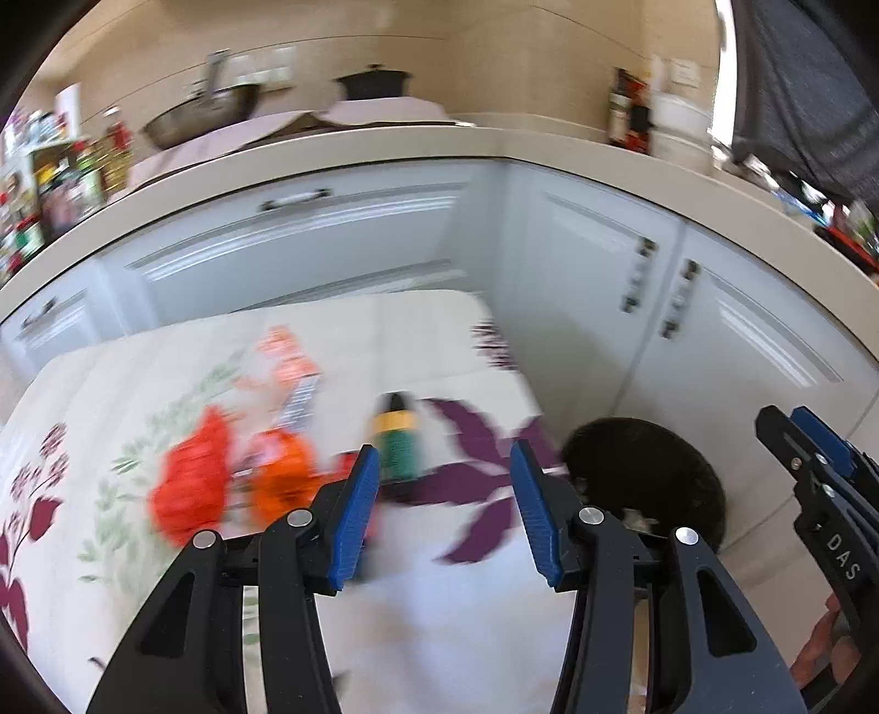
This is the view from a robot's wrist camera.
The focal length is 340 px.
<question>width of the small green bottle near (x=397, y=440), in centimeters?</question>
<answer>Best guess: 2.6 cm.</answer>
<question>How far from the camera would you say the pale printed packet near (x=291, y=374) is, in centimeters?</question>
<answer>It's 22.1 cm away.</answer>
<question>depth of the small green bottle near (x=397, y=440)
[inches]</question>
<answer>7.3 in from the camera.</answer>
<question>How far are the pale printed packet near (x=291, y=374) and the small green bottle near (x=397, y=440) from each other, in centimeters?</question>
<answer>They're about 9.5 cm apart.</answer>
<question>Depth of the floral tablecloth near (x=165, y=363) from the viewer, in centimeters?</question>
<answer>Around 26.8 cm.</answer>
